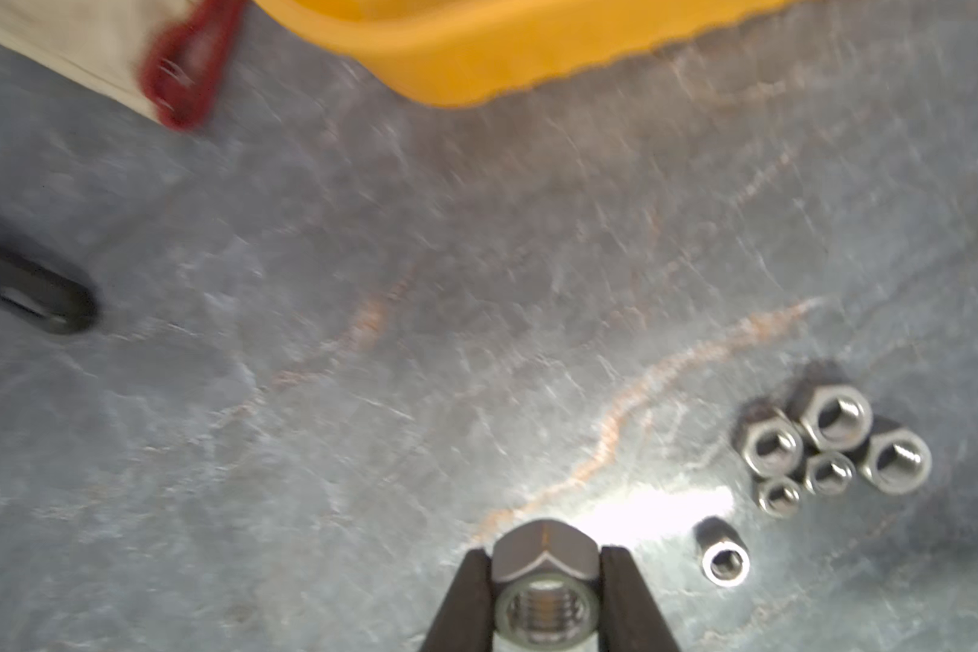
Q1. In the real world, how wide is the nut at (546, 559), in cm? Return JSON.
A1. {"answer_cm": 2.1}

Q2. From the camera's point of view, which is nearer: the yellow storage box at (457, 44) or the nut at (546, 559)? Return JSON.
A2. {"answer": "nut"}

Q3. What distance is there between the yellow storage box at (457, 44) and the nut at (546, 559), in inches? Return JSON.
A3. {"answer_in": 4.7}

